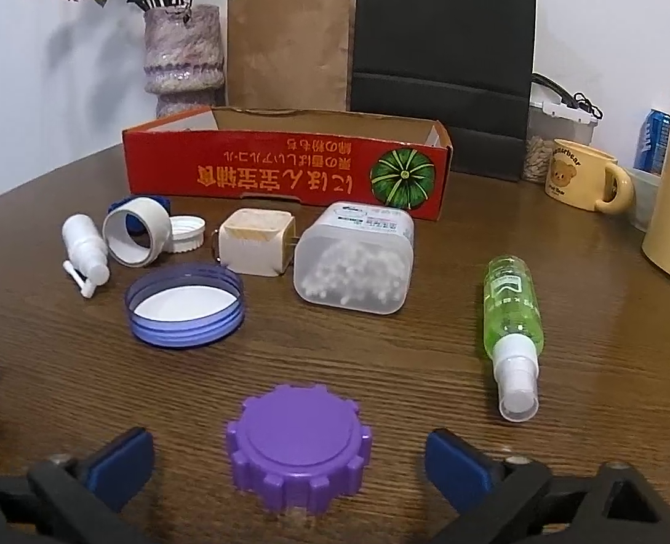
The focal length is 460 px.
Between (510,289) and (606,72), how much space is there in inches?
25.28

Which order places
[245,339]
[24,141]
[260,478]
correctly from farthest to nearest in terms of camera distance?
[24,141] > [245,339] > [260,478]

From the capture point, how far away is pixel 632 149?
2.198ft

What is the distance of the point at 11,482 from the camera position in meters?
0.067

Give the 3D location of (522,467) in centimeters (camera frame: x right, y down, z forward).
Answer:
(4.1, 4.0, 8.6)

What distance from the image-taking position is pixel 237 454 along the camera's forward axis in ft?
0.479

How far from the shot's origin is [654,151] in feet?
2.014

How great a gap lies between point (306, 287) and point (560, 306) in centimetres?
17.8

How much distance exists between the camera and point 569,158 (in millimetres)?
532

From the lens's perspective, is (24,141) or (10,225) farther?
(24,141)

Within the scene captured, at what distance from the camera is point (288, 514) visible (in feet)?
0.463

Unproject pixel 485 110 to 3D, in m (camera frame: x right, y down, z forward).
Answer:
(0.215, -0.232, 0.596)

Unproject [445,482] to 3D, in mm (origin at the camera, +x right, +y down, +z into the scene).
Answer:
(32, 58, 117)

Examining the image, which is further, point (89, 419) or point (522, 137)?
point (522, 137)

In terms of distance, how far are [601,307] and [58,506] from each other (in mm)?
343

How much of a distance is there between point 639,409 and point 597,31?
68.6 cm

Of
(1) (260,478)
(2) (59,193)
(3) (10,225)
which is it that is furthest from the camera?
(2) (59,193)

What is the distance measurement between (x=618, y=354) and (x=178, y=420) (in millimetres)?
255

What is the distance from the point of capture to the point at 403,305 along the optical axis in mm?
278

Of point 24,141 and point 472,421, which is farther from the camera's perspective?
point 24,141

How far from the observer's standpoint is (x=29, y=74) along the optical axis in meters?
0.791

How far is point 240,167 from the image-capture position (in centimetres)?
42.9

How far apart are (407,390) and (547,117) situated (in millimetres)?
552
